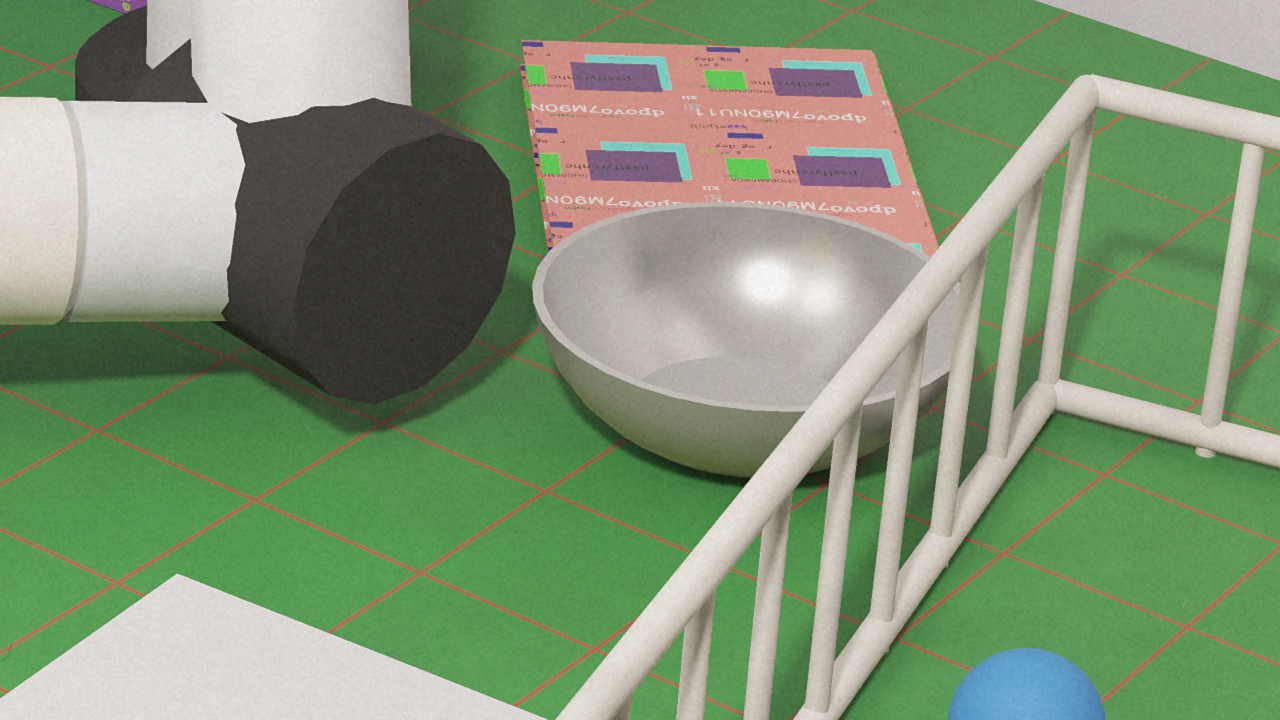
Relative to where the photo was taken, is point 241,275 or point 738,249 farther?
point 738,249

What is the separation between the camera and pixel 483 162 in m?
1.144

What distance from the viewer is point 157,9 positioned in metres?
1.288

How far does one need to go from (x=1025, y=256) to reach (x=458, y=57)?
327 millimetres

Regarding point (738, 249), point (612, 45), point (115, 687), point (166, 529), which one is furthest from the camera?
point (612, 45)

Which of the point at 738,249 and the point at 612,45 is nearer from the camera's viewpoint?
the point at 738,249

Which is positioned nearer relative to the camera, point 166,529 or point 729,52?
point 166,529

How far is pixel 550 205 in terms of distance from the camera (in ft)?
4.238

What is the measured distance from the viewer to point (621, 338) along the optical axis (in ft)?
3.977

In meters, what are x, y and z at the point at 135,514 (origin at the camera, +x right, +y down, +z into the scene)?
(-0.139, 0.042, 1.129)

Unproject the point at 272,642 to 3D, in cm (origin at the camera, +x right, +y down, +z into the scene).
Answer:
(-9.2, 7.1, 103.3)

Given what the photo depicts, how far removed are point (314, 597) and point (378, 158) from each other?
4.73 inches

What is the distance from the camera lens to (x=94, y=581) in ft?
3.601

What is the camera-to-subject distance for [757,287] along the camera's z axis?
4.042 ft

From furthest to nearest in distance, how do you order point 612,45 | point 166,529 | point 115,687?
point 612,45, point 166,529, point 115,687

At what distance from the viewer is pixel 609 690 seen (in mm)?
871

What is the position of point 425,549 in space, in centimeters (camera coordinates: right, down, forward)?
(-5.9, 5.2, 112.4)

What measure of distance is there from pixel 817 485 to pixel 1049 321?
0.090m

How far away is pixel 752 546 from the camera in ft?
3.733

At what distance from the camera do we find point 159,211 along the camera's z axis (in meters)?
1.119

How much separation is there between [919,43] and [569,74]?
0.462ft

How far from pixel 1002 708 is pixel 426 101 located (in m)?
0.432

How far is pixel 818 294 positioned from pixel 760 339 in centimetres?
2.2
